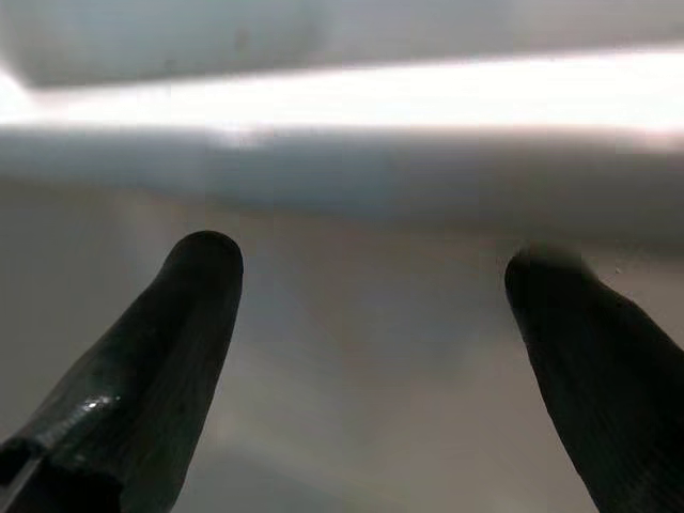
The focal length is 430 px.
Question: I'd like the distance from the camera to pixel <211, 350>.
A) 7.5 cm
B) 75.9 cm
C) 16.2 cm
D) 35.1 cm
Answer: A)

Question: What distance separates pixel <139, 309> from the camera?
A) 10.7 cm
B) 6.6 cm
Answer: B)

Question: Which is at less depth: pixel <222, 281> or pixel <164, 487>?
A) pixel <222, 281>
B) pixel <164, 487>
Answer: B)

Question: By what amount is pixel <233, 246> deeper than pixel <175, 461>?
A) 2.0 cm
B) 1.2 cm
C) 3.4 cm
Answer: C)

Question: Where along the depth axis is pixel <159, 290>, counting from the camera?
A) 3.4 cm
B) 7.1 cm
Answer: B)

